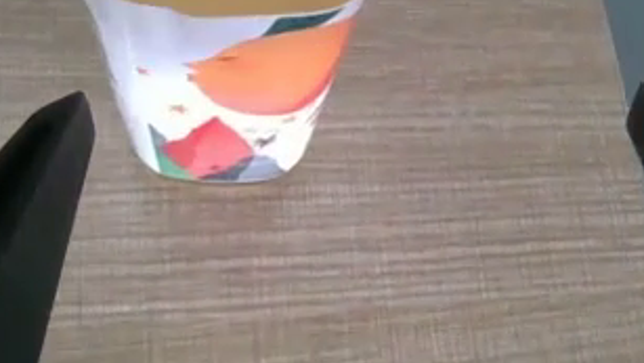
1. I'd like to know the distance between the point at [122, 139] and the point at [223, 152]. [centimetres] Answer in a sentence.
A straight line from the point at [122, 139] to the point at [223, 152] would be 5.4cm long.
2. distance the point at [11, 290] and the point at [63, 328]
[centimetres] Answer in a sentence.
The segment joining the point at [11, 290] and the point at [63, 328] has a length of 13.8cm.
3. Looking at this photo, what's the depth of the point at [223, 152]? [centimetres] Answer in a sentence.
Seen from the camera, the point at [223, 152] lies at a depth of 19.3cm.
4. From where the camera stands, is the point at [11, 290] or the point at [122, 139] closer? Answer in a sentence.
Of the two, the point at [11, 290] and the point at [122, 139], the one nearest the camera is the point at [11, 290].
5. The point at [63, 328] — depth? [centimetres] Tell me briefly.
The depth at the point at [63, 328] is 21.4cm.
